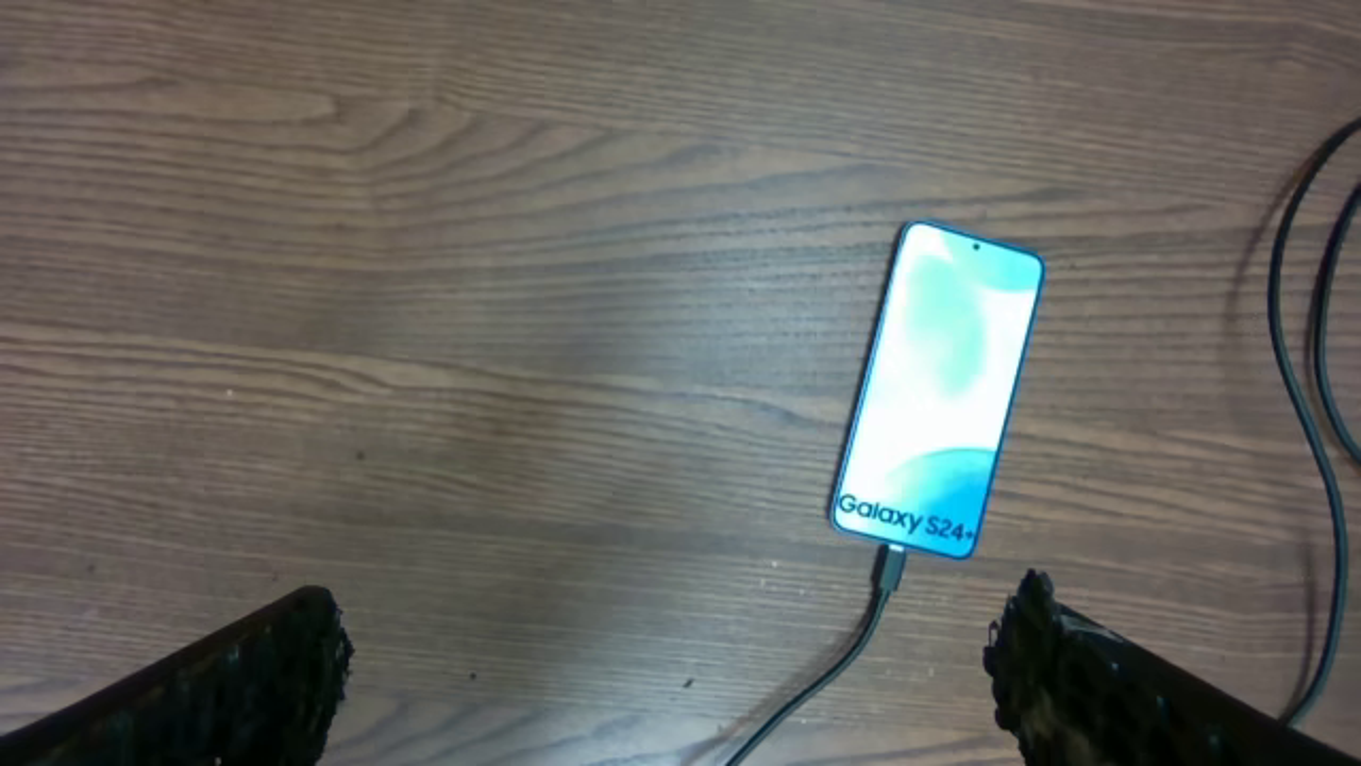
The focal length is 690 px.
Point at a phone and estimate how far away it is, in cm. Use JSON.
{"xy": [962, 294], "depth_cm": 34.0}
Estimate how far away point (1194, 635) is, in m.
0.36
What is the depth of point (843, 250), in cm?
34.5
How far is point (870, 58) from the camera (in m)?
0.35
